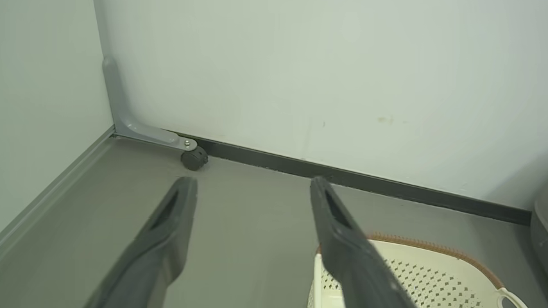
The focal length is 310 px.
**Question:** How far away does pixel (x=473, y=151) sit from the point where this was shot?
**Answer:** 72 cm.

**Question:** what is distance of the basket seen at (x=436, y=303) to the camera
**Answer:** 56 cm.

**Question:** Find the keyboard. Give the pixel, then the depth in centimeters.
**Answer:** No keyboard in this image.

